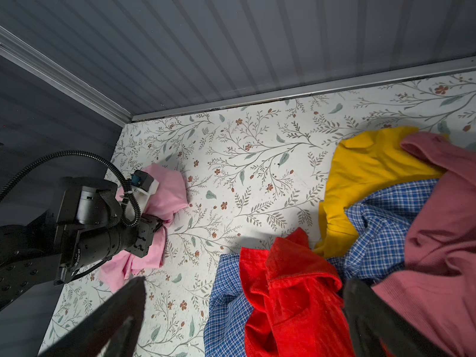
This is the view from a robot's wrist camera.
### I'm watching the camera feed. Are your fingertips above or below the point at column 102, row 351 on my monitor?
Above

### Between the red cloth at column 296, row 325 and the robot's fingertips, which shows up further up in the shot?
The robot's fingertips

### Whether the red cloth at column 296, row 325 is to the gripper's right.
Yes

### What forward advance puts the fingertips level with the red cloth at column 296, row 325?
Approx. 6 cm

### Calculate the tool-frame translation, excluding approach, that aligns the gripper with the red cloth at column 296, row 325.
6 cm right, 14 cm down

